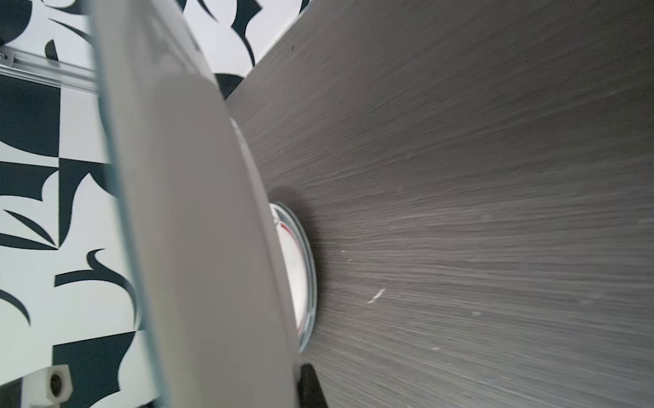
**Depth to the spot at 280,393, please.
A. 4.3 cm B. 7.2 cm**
B.

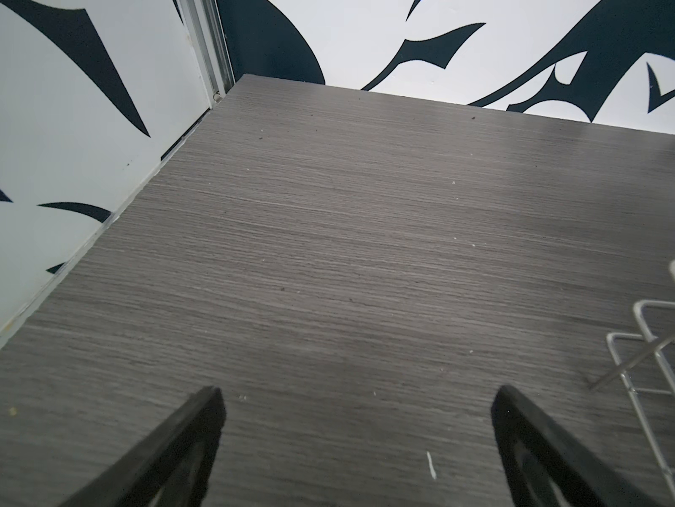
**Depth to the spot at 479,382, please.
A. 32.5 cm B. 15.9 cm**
B.

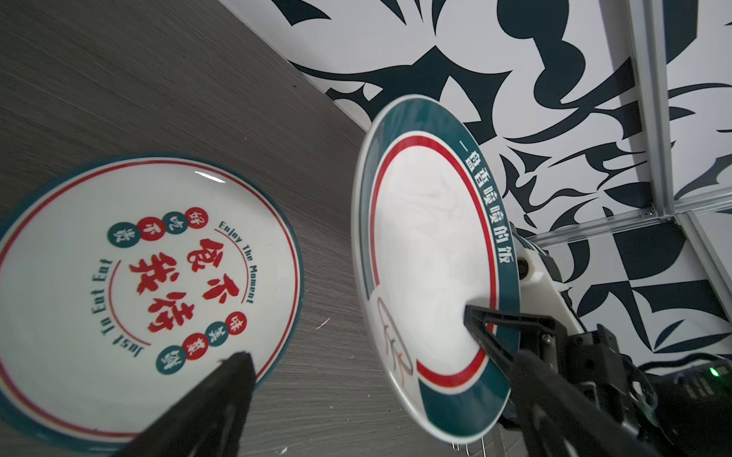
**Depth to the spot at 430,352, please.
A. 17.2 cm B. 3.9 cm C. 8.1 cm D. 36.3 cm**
A.

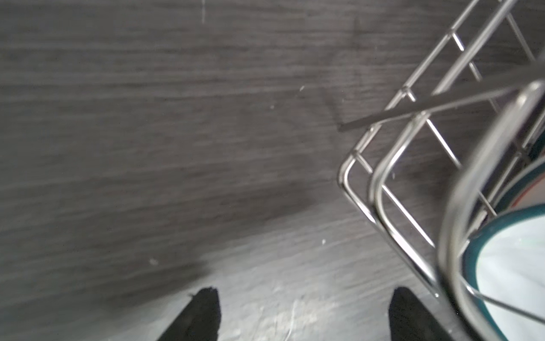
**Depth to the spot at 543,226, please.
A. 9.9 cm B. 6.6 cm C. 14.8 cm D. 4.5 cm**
A.

